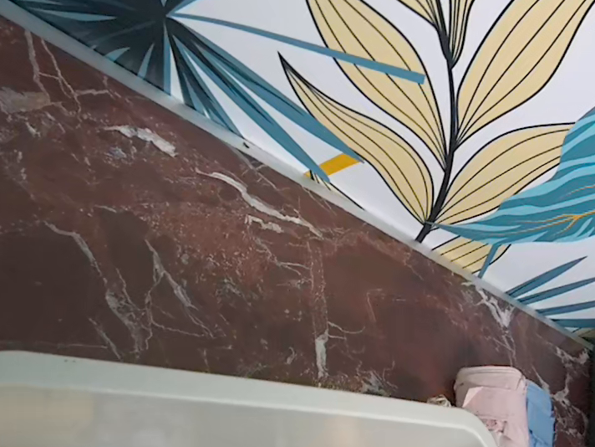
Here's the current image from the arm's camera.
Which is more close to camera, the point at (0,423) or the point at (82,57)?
point at (0,423)
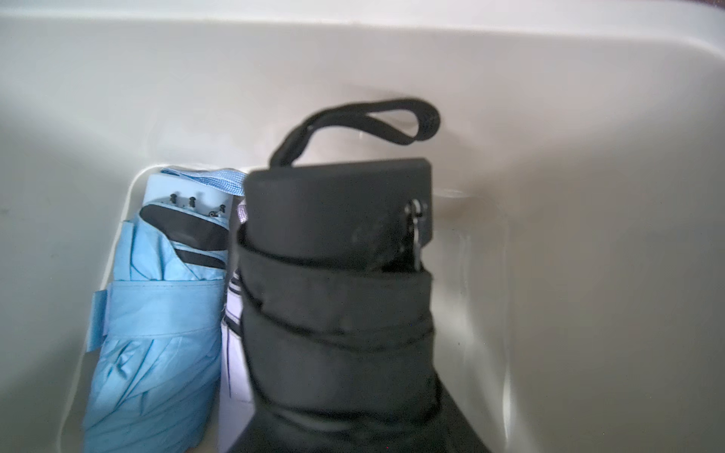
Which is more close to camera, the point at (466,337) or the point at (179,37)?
point at (179,37)
